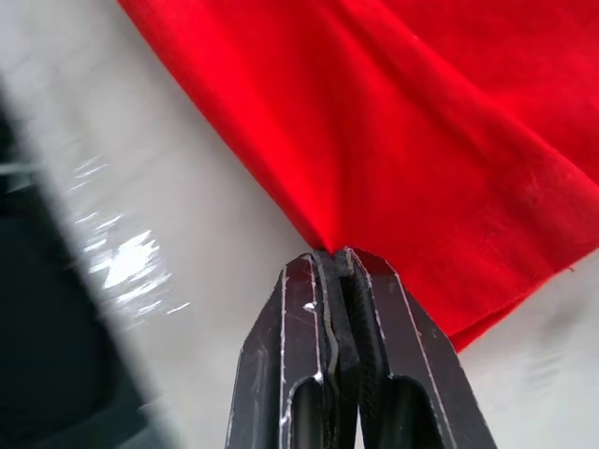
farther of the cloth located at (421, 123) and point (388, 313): The cloth located at (421, 123)
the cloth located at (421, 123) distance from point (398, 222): 0.027m
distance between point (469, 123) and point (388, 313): 0.055m
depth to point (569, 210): 0.085m
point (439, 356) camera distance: 0.061m
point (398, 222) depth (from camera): 0.097m
